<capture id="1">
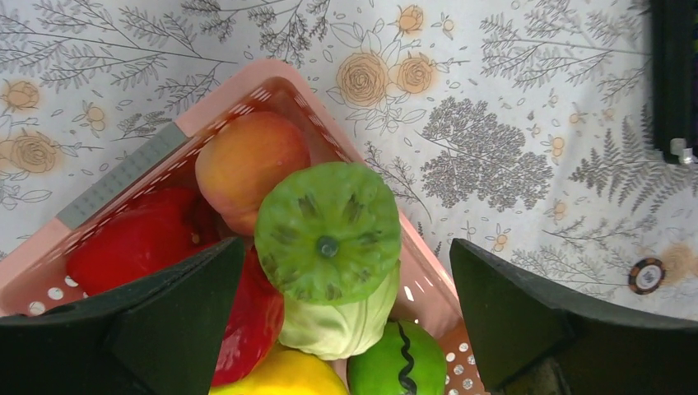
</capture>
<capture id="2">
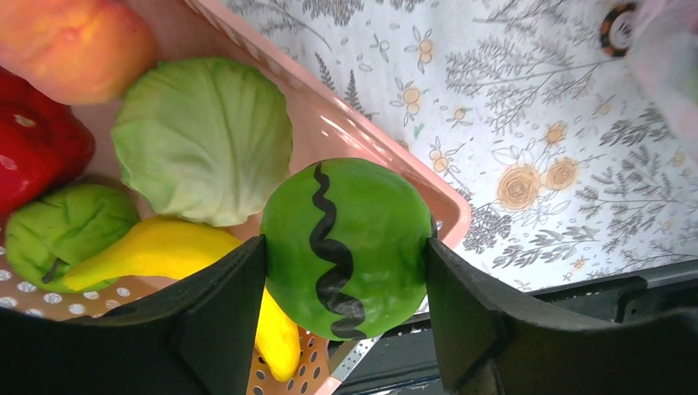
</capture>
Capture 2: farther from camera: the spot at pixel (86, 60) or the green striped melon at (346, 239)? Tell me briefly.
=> I think the spot at pixel (86, 60).
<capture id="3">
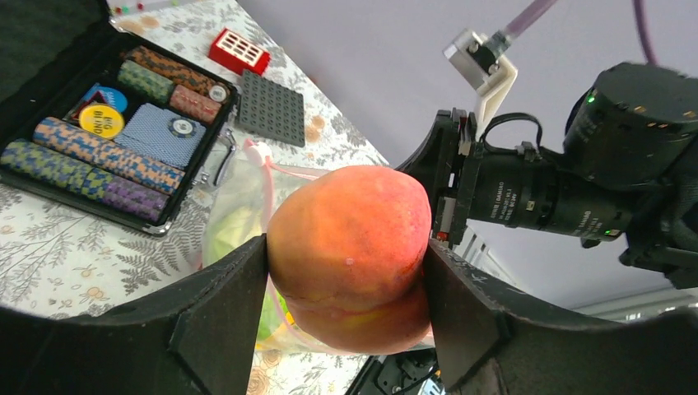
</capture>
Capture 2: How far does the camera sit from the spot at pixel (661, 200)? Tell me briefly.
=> 337 millimetres.
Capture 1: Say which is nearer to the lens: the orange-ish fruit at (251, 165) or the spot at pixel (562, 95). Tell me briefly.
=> It looks like the orange-ish fruit at (251, 165) is nearer.
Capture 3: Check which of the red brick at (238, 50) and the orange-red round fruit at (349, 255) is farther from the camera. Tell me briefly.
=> The red brick, it's more distant.
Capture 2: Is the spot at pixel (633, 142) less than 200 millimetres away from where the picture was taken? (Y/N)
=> N
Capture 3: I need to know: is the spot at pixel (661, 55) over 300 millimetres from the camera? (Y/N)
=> Y
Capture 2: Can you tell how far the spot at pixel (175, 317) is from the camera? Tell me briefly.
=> Looks like 68 millimetres.
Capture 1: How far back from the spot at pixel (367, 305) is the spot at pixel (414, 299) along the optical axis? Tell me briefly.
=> The spot at pixel (414, 299) sits 98 millimetres further back.
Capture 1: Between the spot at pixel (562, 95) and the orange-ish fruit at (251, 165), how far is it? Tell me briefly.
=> Estimated: 261 millimetres.
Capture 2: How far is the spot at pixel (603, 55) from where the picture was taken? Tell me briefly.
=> About 285 millimetres from the camera.
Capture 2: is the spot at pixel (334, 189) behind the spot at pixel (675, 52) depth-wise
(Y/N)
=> N
